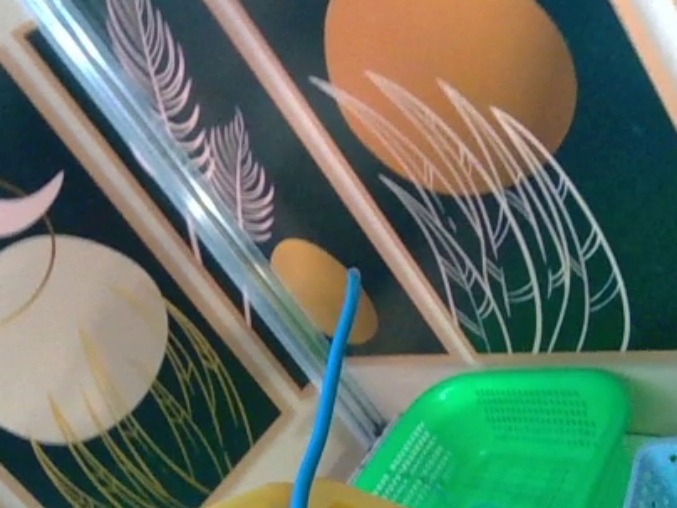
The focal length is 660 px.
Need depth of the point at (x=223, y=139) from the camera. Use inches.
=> 31 in.
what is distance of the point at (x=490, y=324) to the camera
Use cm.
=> 73 cm.
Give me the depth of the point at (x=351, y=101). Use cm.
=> 64 cm.
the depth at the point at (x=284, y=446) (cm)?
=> 94 cm.
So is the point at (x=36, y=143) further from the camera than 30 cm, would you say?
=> Yes.
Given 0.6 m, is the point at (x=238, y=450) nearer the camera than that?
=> No.
